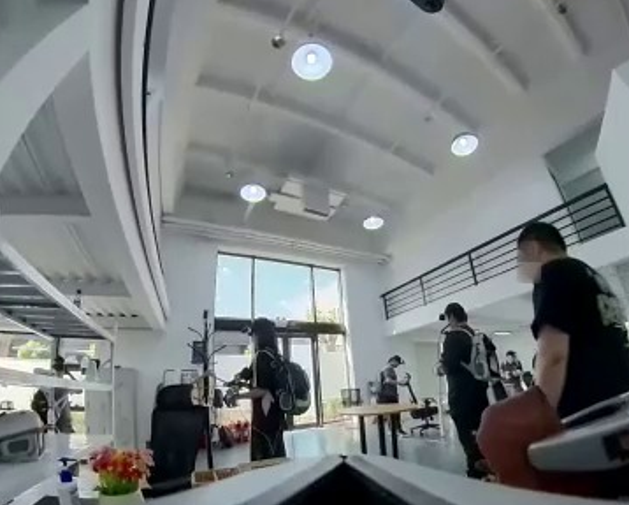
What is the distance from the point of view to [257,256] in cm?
609.6

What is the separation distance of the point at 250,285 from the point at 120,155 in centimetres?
433.3

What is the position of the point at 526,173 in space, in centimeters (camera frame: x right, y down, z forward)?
(378.9, -167.7, 410.9)

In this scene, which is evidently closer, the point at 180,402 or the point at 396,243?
the point at 180,402

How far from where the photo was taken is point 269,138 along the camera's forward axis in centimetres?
494.1

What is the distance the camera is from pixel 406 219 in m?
6.53

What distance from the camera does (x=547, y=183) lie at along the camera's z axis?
3736mm

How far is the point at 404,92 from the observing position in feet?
14.09

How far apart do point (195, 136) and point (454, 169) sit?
16.983ft

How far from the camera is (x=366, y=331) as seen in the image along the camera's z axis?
19.669 ft

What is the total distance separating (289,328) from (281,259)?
1.64m

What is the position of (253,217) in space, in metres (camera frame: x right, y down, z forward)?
(-1.334, -0.797, 5.965)

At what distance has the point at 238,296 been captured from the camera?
18.003 feet

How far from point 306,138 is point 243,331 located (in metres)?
3.91

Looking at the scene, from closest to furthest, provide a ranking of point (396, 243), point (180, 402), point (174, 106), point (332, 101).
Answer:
1. point (180, 402)
2. point (174, 106)
3. point (332, 101)
4. point (396, 243)

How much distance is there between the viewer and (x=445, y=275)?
5247mm

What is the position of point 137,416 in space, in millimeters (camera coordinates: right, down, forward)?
(-3056, 2523, 3439)

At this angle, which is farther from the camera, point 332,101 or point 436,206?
point 436,206

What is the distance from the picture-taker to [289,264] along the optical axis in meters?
6.39

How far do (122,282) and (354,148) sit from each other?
450.9 cm

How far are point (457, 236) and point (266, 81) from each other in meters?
4.55

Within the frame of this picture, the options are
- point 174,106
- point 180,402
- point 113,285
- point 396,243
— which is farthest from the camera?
point 396,243

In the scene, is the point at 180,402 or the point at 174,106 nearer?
the point at 180,402
